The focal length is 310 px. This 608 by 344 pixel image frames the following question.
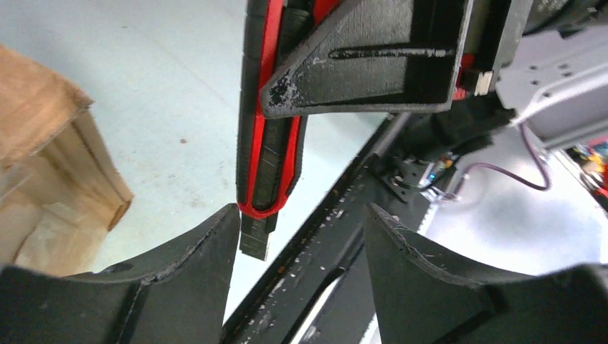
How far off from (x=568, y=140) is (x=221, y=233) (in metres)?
0.809

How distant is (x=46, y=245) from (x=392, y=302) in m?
0.191

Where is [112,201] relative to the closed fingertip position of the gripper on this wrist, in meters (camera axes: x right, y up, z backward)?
(-0.158, -0.006, -0.104)

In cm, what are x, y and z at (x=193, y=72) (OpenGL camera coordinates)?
(-13.9, 12.5, -38.0)

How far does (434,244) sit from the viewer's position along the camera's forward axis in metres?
0.094

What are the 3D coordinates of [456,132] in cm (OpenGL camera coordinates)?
(18.6, 5.0, -38.1)

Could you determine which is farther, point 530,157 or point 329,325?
point 530,157

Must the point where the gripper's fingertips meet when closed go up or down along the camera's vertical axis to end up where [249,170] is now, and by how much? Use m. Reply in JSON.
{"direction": "up", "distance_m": 0.019}

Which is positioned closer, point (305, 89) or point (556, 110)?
point (305, 89)

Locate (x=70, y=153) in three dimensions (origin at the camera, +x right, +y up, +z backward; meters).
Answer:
(-0.117, 0.010, -0.152)

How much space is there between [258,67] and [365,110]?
0.048 m

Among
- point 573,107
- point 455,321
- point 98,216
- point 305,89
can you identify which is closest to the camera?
point 455,321

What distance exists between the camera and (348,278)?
14.74 inches

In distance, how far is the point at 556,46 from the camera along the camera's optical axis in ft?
1.100

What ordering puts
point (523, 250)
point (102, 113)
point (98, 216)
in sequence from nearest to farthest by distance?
point (98, 216) → point (102, 113) → point (523, 250)

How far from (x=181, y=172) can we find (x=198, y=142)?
41 mm

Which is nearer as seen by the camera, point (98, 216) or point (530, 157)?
point (98, 216)

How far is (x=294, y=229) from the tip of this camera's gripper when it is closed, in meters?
0.228

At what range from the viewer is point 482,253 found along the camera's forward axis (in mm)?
485

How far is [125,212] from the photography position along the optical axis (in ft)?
0.976

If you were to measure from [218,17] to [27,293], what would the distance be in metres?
0.453

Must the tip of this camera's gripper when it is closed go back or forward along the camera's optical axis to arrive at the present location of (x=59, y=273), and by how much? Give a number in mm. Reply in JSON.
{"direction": "forward", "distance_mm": 56}

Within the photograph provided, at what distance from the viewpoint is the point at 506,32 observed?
0.117 m

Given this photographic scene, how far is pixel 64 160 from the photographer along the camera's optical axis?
0.504ft

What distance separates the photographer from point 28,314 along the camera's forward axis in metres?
0.039

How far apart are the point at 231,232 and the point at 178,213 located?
218 millimetres

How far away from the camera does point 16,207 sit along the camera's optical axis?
13.0 cm
